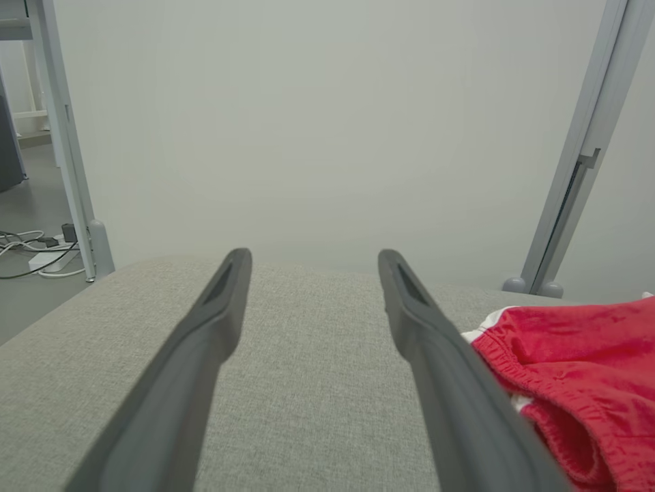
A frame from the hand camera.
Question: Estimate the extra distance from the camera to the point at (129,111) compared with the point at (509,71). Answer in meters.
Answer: 0.159

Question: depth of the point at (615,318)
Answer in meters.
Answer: 0.257

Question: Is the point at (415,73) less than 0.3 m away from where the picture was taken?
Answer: No.

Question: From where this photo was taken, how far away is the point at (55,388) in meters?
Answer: 0.239

